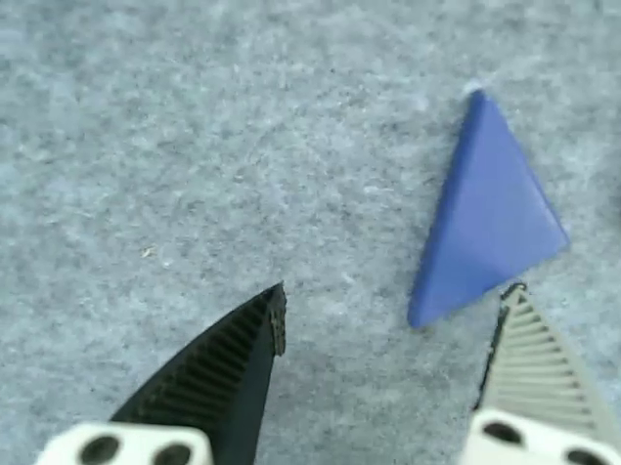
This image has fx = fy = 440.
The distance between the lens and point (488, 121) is 103 mm.
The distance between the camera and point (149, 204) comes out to 118 mm.
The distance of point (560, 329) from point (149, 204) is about 126 mm.
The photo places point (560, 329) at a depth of 135 mm.
